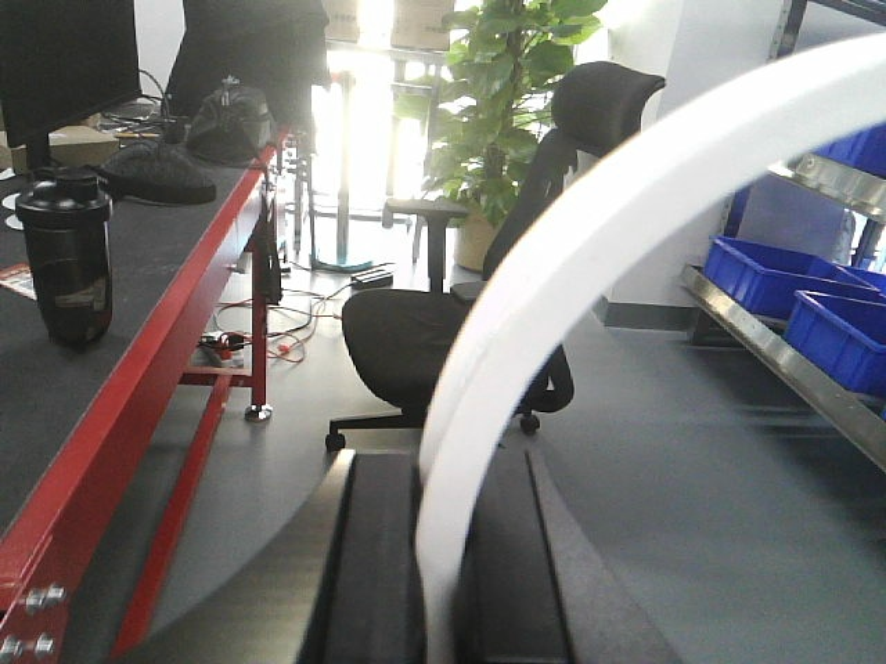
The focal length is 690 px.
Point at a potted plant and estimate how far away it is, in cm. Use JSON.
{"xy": [508, 56], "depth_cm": 281.1}
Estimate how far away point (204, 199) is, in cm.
142.0
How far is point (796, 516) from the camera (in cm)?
192.6
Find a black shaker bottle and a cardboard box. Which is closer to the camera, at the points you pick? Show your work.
Black shaker bottle: pixel (62, 210), depth ≈ 65.5 cm
Cardboard box: pixel (75, 145), depth ≈ 151.6 cm
Compare the depths: 65.5 < 151.6
Answer: black shaker bottle
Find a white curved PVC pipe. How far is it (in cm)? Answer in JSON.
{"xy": [805, 100], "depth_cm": 7.4}
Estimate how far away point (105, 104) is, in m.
1.425
